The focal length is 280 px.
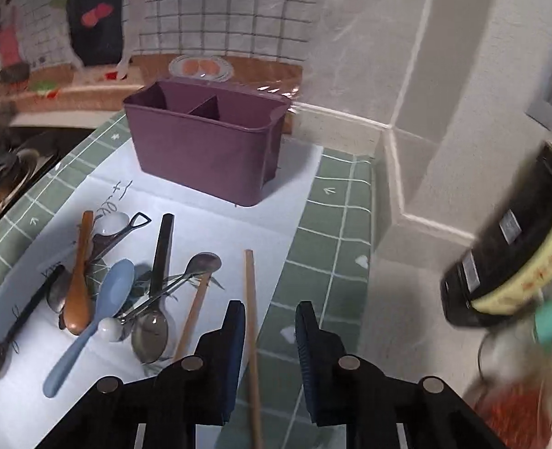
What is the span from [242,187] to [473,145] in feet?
0.772

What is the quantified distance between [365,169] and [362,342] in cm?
23.9

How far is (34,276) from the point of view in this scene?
0.228m

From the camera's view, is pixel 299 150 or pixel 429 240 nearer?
pixel 429 240

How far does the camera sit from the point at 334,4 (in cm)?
28.4

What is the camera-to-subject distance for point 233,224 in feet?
1.008

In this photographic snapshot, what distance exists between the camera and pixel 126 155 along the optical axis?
1.219 feet

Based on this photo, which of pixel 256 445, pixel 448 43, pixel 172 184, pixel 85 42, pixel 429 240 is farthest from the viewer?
pixel 85 42

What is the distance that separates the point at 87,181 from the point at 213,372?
0.371 metres

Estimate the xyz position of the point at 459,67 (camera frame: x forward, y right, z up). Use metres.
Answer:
(0.170, 0.153, 0.132)

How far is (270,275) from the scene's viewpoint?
0.268 meters

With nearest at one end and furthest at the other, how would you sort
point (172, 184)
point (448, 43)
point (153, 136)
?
point (448, 43)
point (153, 136)
point (172, 184)

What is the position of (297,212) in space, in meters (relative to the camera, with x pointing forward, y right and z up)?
(0.327, 0.025, 0.014)

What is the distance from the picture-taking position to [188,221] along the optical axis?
0.993 ft

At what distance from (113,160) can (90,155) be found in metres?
0.047

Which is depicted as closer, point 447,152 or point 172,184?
point 447,152

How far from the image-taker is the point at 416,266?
0.954ft

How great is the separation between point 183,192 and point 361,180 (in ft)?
0.759

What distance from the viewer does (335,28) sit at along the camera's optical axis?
12.20 inches

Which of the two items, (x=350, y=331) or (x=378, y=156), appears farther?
(x=378, y=156)

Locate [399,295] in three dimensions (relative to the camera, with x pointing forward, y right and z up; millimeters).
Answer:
(267, 128, -72)

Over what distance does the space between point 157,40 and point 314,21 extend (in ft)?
0.840

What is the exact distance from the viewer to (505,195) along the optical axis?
0.207 meters
